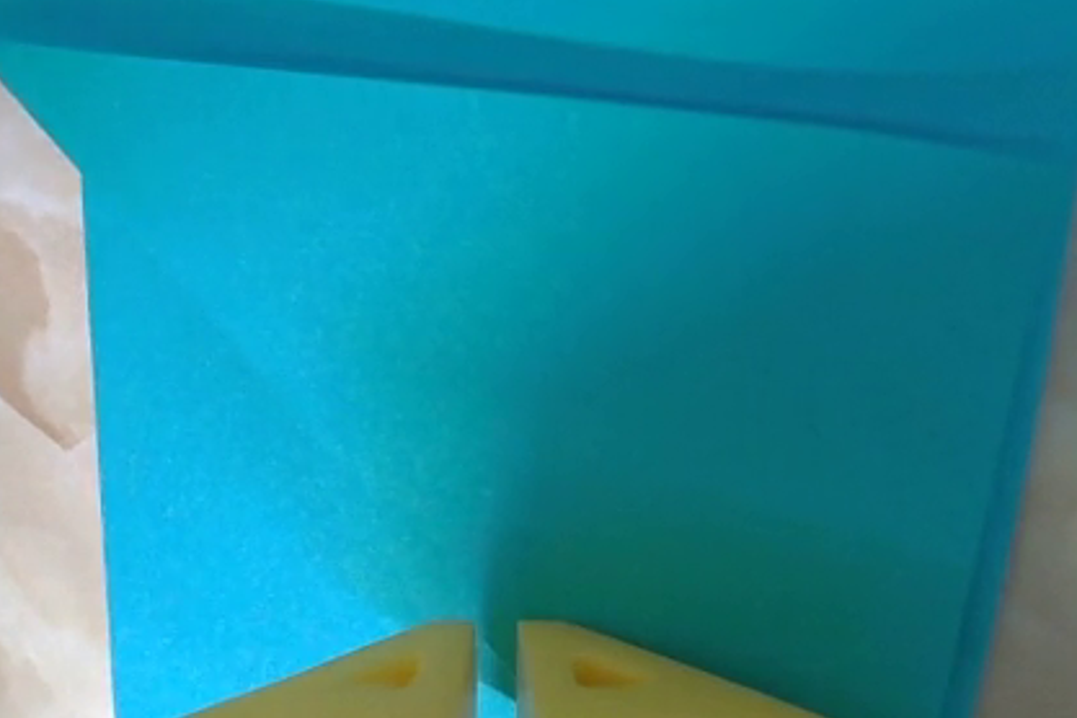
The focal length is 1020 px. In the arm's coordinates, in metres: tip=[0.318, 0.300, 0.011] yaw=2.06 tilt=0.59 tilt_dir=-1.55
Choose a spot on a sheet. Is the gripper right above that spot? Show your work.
Sheet: pixel (546, 303)
Spot straight below the gripper: (508, 660)
Offset right in the picture ≈ 0.005 m
Offset up in the picture ≈ 0.035 m
Picture right, in the arm's axes = (cos(yaw), sin(yaw)) = (cos(2.06), sin(2.06)) = (-0.470, 0.883)
Picture up, in the arm's axes = (-sin(yaw), cos(yaw)) = (-0.883, -0.470)
Move = offset right × picture right + offset up × picture up = 0.005 × (-0.470, 0.883) + 0.035 × (-0.883, -0.470) = (-0.033, -0.012) m
Target = tip + move = (0.318, 0.300) + (-0.033, -0.012) = (0.285, 0.288) m
Length of the move = √((-0.033)² + (-0.012)²) = 0.035 m
Lined up (within 0.02 m)? 0.035 ≥ 0.02, so no
